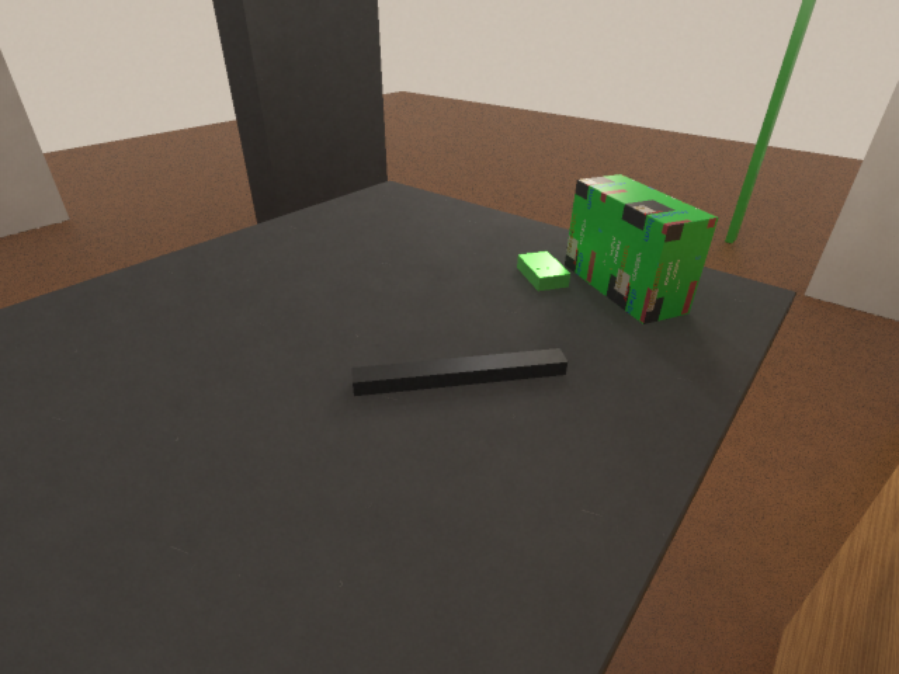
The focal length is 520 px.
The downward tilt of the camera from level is 34°.
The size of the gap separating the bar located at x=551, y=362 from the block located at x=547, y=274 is 0.167 meters.
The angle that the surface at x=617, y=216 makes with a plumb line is 0°.
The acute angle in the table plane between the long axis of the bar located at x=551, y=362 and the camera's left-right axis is 10°.
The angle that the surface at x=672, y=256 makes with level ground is 90°.
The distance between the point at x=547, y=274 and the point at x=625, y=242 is 0.116 meters.
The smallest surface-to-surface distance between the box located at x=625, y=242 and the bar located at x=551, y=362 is 0.147 meters.
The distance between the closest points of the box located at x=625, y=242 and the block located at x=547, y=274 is 0.027 meters.
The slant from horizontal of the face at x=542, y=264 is 0°.
